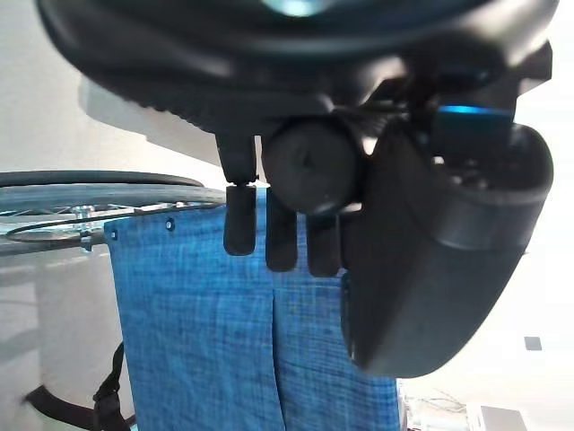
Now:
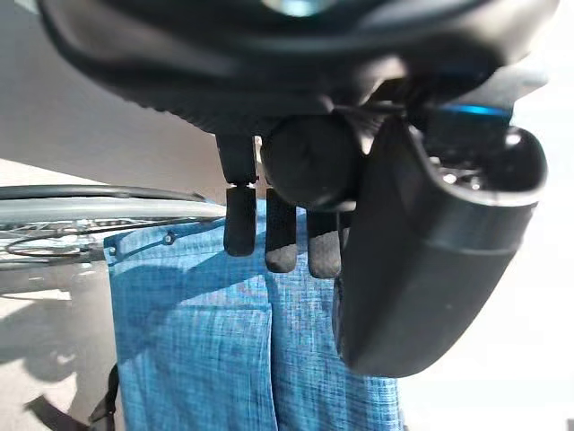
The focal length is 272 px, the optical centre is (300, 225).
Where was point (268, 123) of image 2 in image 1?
on the gripper
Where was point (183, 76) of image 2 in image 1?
on the gripper
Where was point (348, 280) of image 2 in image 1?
on the gripper
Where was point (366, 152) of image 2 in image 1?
on the gripper
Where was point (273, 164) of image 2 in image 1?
on the gripper
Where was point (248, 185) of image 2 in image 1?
on the gripper
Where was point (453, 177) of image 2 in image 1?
on the gripper
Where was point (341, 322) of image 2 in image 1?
on the gripper
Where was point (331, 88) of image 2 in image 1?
on the gripper
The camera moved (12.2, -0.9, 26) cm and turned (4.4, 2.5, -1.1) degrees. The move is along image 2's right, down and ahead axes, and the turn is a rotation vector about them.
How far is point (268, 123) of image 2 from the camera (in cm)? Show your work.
Match in image 1: it moves with the camera, so can't triangulate
Depth by eye ≈ 7.0 cm
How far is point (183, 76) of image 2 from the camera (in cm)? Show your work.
Match in image 1: it moves with the camera, so can't triangulate
Depth by eye ≈ 5.0 cm
